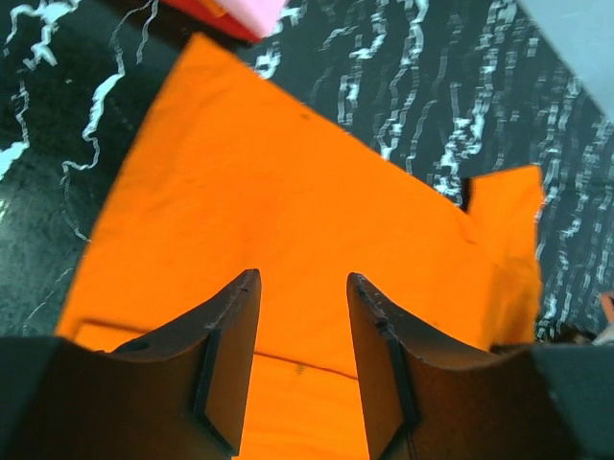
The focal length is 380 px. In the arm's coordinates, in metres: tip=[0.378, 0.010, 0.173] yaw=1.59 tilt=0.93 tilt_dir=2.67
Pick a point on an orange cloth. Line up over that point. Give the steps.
Orange cloth: at (237, 179)
Going straight down, the gripper lands at: (192, 242)
Error right in the picture ≈ 0.036 m
Error up in the picture ≈ 0.048 m
Picture right, in the arm's axes = (cos(yaw), sin(yaw)) = (cos(1.59), sin(1.59)) = (-0.019, 1.000)
Picture up, in the arm's axes = (-sin(yaw), cos(yaw)) = (-1.000, -0.019)
Move = error right × picture right + error up × picture up = 0.036 × (-0.019, 1.000) + 0.048 × (-1.000, -0.019) = (-0.049, 0.035) m
New position = tip + move = (0.378, 0.010) + (-0.049, 0.035) = (0.329, 0.045) m
Length of the move = √((-0.049)² + 0.035²) = 0.060 m
Lined up to begin with (within 0.02 m)? 0.060 ≥ 0.02, so no
